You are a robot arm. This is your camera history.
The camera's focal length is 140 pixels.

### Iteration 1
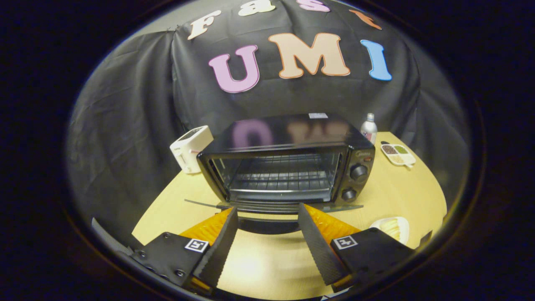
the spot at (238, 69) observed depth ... 585 millimetres.

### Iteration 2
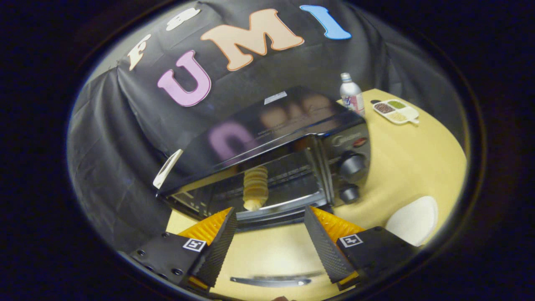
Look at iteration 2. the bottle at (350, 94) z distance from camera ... 282 millimetres.
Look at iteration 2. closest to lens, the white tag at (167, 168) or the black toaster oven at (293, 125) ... The black toaster oven.
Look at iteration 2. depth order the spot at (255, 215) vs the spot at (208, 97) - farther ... The spot at (208, 97).
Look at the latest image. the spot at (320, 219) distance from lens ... 106 millimetres.
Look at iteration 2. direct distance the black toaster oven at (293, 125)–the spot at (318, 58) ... 579 millimetres.
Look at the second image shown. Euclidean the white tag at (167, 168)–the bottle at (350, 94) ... 665 millimetres.
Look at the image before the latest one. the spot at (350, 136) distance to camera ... 220 millimetres.
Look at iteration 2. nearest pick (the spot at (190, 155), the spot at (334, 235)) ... The spot at (334, 235).
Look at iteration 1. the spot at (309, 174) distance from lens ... 342 millimetres.
